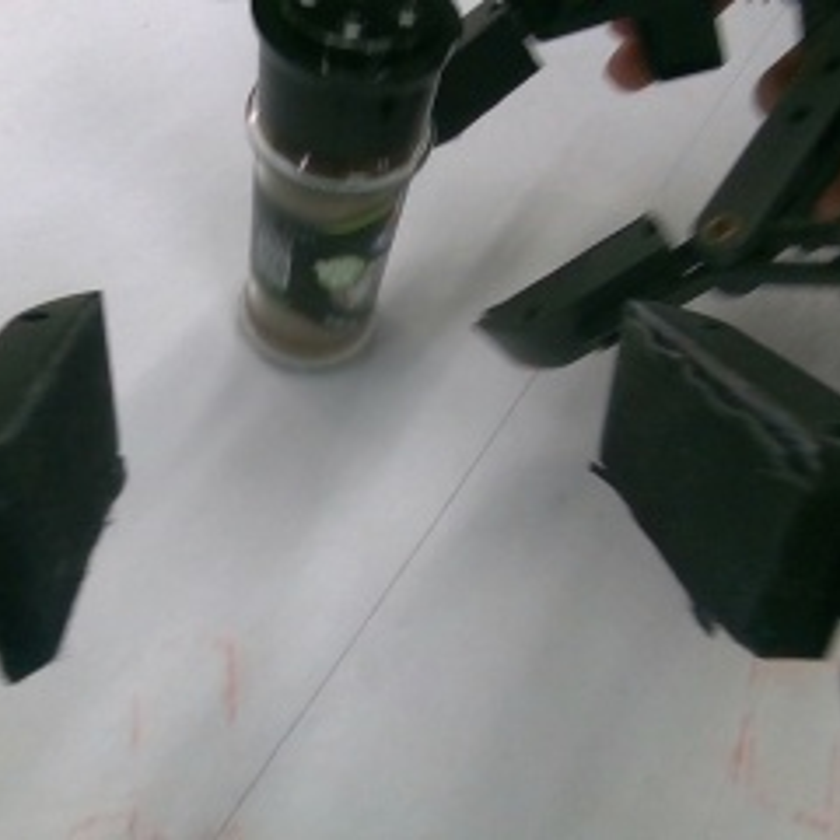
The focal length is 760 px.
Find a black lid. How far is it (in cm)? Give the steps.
Pixel: (355, 54)
Endpoints: (260, 85), (435, 85)
Apparent size = 435 - 260 = 175 px
True size ≈ 3.4 cm
Depth = focal length · true size / apparent size = 760 · 3.4 / 175 = 14.8 cm
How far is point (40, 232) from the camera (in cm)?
24.1
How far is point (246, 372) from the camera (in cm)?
22.4
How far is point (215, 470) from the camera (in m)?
0.208
